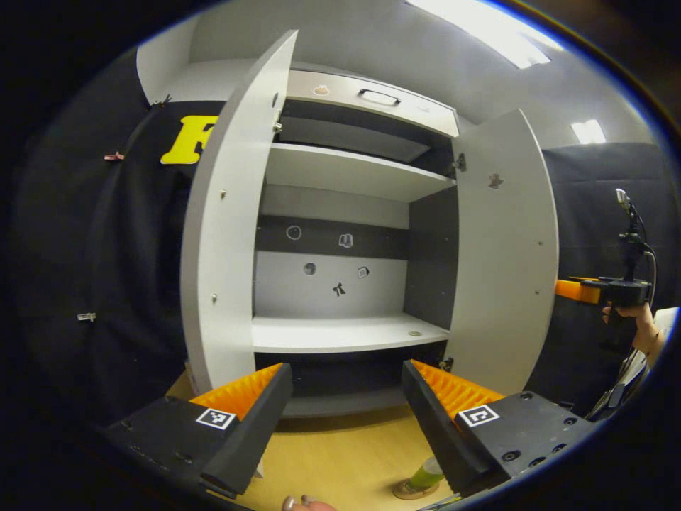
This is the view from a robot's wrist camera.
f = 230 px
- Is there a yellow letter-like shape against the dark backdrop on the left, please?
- Yes, there is.
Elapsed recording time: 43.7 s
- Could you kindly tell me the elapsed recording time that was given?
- 43.7 s
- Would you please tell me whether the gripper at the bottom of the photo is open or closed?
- The gripper is open, with a clear gap between its two fingers.
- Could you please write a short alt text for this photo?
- A fisheye view from a gripper facing a white and grey cabinet with its doors open.
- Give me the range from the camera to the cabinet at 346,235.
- Around 0.732 meters.
